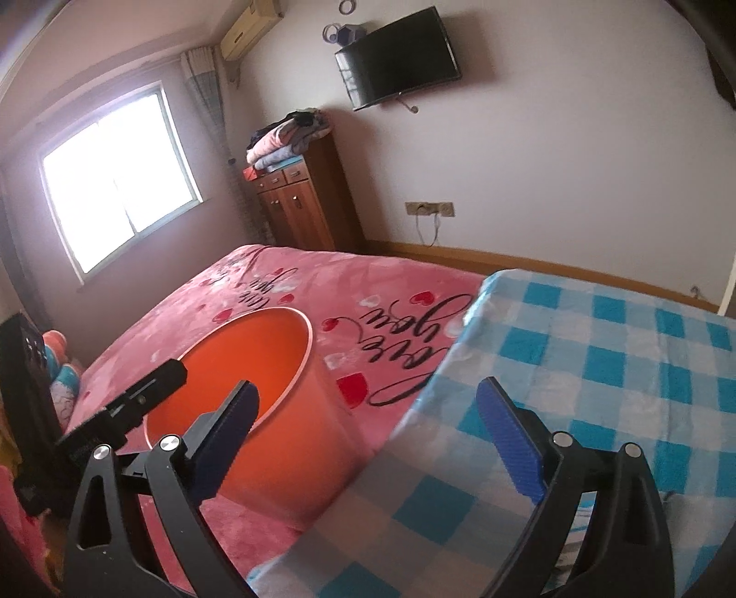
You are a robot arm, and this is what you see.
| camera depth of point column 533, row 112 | 896 mm. |
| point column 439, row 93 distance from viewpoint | 1126 mm. |
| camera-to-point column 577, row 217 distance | 1056 mm. |
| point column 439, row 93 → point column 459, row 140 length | 280 mm. |
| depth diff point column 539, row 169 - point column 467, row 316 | 573 mm. |
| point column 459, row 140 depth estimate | 1244 mm. |
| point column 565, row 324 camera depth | 318 mm. |
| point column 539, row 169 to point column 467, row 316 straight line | 1076 mm. |
